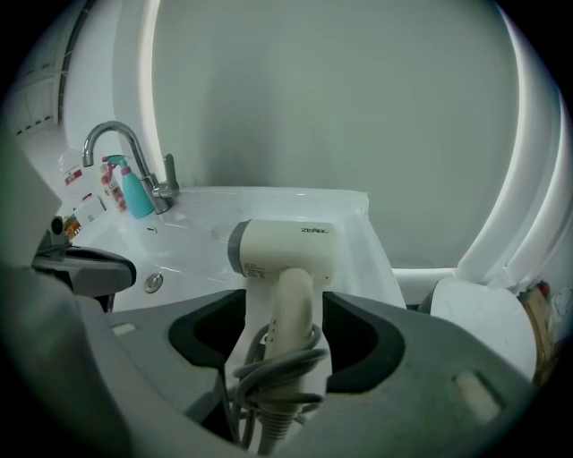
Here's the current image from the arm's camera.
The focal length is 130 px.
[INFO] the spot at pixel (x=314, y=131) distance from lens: 304 millimetres
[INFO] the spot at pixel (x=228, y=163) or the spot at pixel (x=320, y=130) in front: The spot at pixel (x=320, y=130)
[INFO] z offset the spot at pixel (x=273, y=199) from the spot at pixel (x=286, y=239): 144 millimetres
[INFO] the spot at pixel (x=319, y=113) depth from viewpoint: 275 millimetres
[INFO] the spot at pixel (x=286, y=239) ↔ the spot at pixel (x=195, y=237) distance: 207 millimetres
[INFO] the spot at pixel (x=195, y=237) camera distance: 236 millimetres
